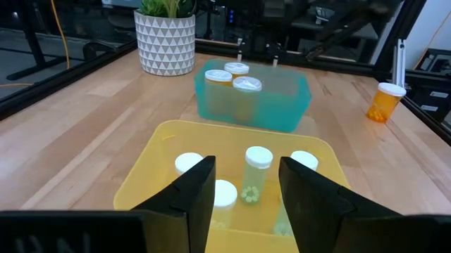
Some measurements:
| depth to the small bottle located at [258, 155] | 226 millimetres |
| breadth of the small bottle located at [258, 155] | 21 millimetres |
